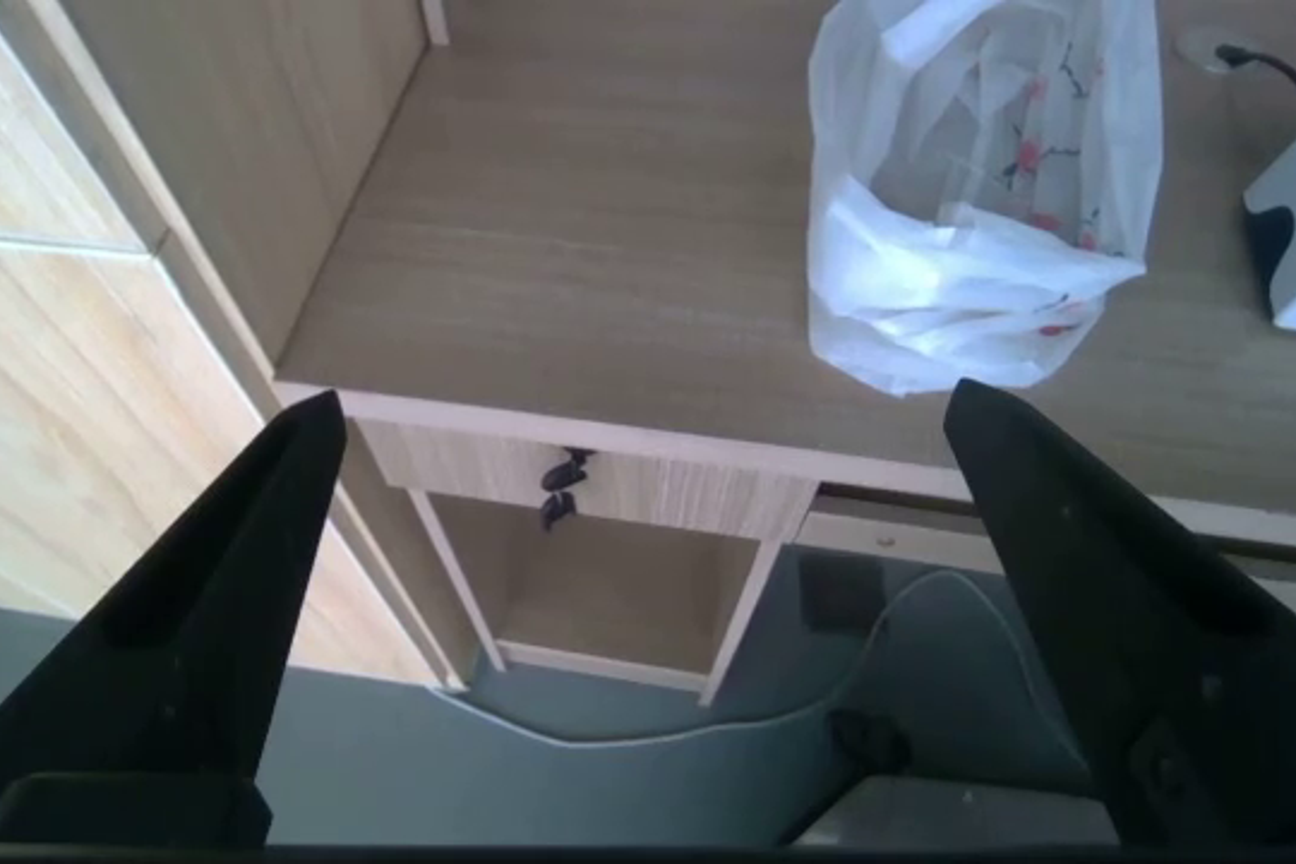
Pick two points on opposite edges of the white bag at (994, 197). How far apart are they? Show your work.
Actual size ≈ 18.3 cm
Edge pixels: (812, 197), (1153, 197)
Size in pixels = 1153 - 812 = 341 px
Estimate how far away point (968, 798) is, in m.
0.985
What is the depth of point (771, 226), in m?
0.508
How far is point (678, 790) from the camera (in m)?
1.010
